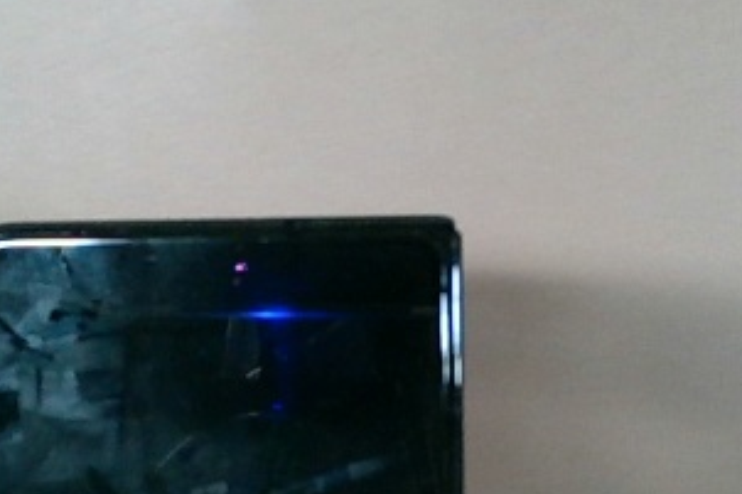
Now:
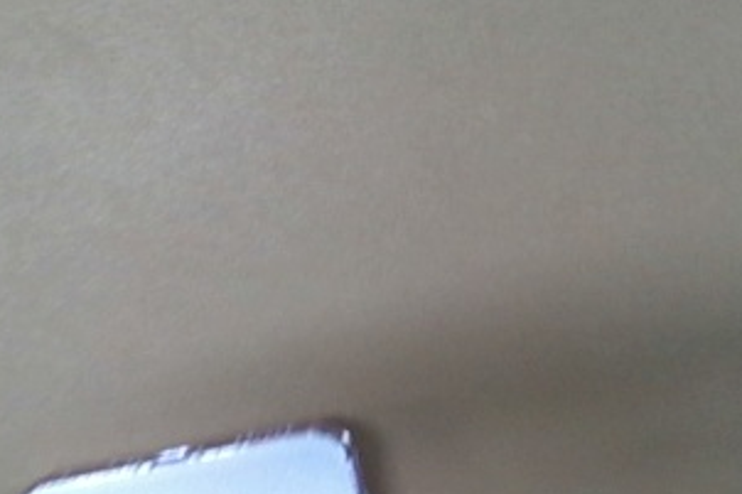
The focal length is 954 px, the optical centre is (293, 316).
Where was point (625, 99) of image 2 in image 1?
[559, 459]
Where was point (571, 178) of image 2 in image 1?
out of view
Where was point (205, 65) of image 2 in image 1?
hidden
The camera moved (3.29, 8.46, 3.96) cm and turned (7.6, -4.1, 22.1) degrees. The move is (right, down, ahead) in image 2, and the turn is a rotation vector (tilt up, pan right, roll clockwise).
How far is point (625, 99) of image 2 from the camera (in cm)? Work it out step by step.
In image 1: (559, 459)
Lens distortion: small
Without the rotation = (559, 459) rotated by (-7.6, 4.1, -22.1) degrees = (700, 463)
Shift in y = 463 − 99 = 364 px
Pixels from centre = 463 − 316 = 147 px
Depth = (focal length × move down − pixels from centre × move ahead) / shift = (954 × 8.46 − 147 × 3.96) / 364 = (8070.84 − 582.12) / 364 = 7488.72 / 364 = 20.6 cm
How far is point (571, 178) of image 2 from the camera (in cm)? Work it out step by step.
In image 1: out of view, so can't triangulate
Depth ≈ 20.7 cm
